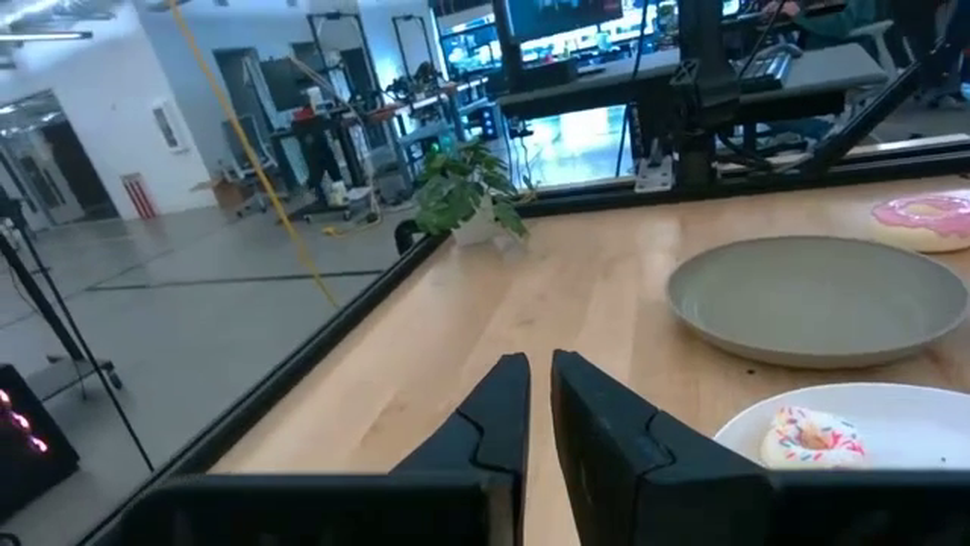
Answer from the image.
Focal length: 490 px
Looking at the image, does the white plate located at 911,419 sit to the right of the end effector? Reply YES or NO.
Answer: YES.
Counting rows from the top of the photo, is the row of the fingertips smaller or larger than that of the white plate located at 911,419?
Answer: Smaller.
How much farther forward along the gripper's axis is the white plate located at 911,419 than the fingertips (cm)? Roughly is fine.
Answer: Roughly 14 centimeters.
